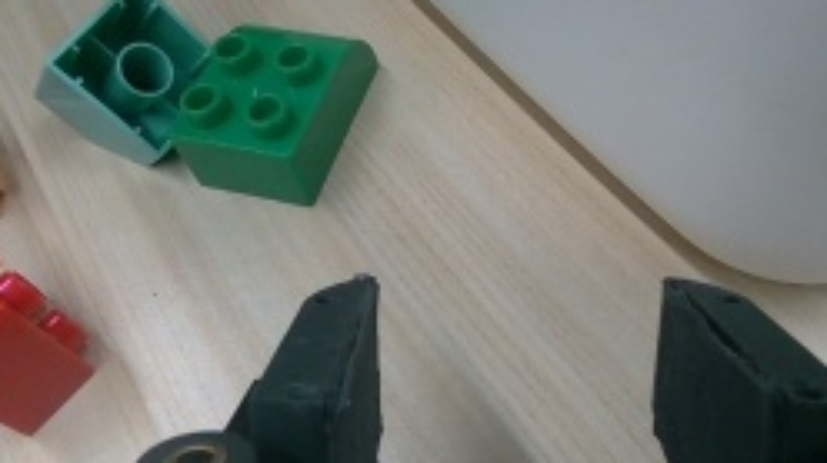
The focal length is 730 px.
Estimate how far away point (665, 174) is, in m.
0.138
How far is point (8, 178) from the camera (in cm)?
18.7
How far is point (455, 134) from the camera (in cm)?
17.8
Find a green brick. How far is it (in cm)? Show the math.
Position in the image: (271, 98)
Edges: (186, 94), (349, 126)
Span in pixels = √((349 - 186)² + (126 - 94)²) = 166 px
Actual span ≈ 3.8 cm
Distance = focal length · actual span / span in pixels = 730 · 3.8 / 166 = 16.7 cm
